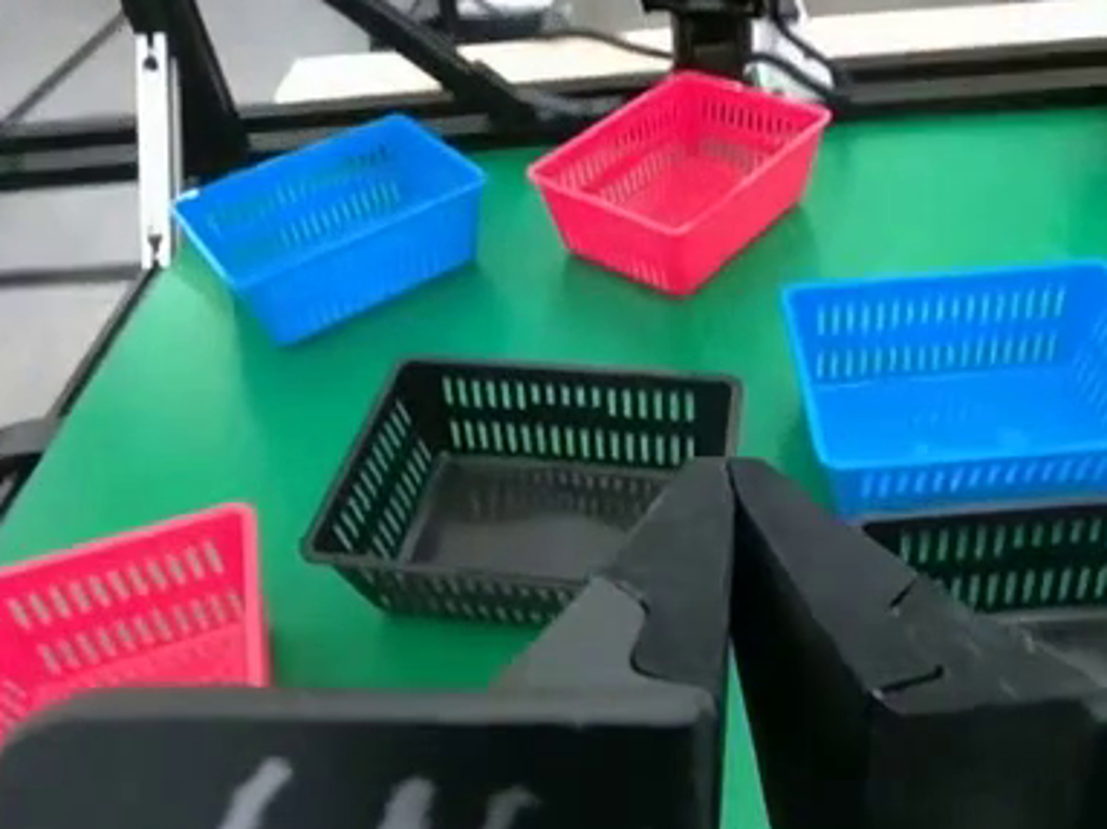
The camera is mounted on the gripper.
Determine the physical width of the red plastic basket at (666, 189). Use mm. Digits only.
162
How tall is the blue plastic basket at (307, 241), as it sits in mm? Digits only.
55
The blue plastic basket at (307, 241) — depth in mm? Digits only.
579
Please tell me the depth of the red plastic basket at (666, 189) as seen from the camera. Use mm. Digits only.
593
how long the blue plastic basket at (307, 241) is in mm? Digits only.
167
